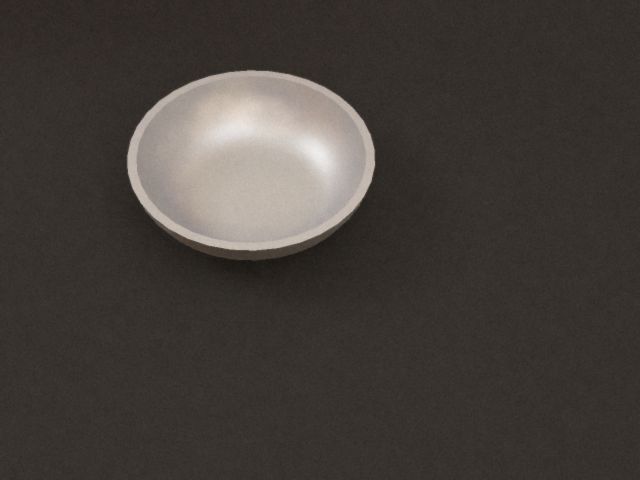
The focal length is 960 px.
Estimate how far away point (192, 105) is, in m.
0.34
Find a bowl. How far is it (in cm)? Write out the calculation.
Location: (251, 164)
Opposite edges: (128, 165), (374, 165)
Size in pixels = 374 − 128 = 246 px
Actual size ≈ 8.1 cm
Depth = focal length × actual size / size in pixels = 960 × 8.1 / 246 = 31.6 cm
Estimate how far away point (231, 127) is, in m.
0.35
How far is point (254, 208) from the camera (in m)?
0.33
